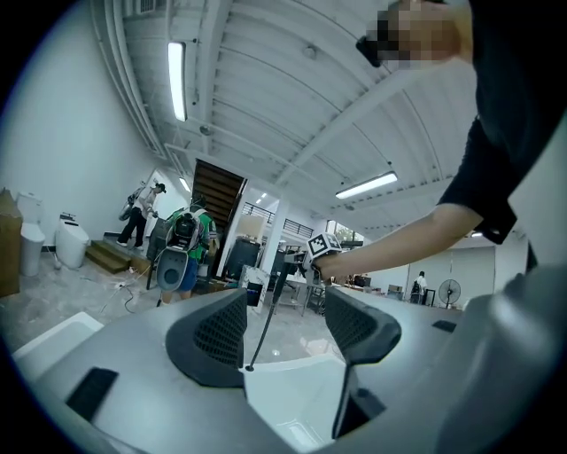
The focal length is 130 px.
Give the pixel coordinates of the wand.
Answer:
(279, 287)

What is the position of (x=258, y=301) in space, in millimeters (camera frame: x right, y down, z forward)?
(-524, 1381, 2208)

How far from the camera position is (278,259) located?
3.235 metres

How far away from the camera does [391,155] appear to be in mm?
1563

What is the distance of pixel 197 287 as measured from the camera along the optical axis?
7.098ft

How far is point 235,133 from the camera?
2.014 metres

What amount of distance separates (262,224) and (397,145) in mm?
3850

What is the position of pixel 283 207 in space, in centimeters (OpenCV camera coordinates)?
(-9.8, -44.8, 316.4)

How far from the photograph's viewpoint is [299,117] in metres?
1.513

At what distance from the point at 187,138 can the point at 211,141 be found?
2.246ft

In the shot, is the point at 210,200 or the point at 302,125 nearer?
the point at 302,125

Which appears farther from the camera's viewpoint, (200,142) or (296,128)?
(200,142)

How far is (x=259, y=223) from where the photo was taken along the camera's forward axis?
428.4 centimetres

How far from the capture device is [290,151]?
7.212 feet

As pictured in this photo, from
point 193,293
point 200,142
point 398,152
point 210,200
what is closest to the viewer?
point 398,152

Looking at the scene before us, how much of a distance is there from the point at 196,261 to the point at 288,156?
7.395ft

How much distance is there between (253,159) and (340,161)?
1.747 metres

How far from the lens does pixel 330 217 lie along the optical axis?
12.799ft
